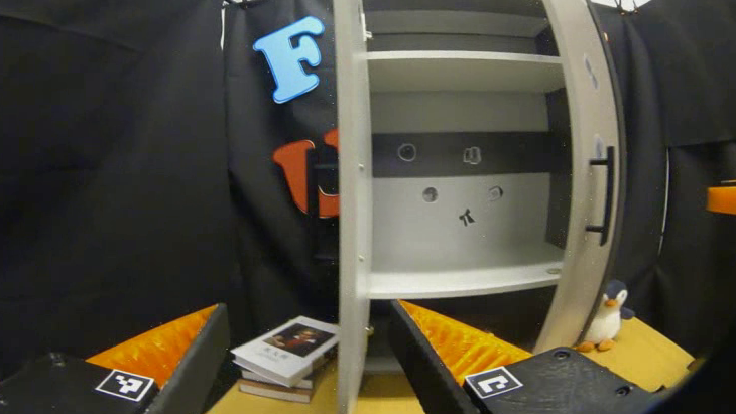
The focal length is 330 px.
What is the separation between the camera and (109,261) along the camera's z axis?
1.955ft

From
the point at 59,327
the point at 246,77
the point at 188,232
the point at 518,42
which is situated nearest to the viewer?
the point at 59,327

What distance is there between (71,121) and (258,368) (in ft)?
2.489

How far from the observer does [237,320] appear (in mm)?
1064

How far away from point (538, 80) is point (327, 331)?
83.7 centimetres

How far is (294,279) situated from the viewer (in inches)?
43.44

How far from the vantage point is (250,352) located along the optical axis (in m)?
0.646

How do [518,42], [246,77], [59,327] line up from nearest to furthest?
[59,327] → [518,42] → [246,77]

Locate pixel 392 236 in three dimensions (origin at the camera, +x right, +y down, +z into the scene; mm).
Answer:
(62, 82, 788)

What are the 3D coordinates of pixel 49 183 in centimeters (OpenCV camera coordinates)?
(-66.4, -2.6, 43.3)

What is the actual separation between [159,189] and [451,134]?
0.776 m

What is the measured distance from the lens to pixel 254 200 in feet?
3.423

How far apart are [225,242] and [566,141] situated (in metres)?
1.058

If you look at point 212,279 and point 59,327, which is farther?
point 212,279

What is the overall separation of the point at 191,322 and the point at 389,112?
690 mm

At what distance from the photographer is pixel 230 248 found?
3.394 feet

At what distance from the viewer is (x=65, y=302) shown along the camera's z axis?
46.9cm

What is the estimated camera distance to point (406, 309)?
0.506 ft

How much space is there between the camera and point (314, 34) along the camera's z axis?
953 mm

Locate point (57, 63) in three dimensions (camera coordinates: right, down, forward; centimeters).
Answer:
(-65.6, -33.1, 37.9)

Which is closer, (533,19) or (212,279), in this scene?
(533,19)

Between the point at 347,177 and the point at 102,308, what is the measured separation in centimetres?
77.4

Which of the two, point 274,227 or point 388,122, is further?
point 274,227
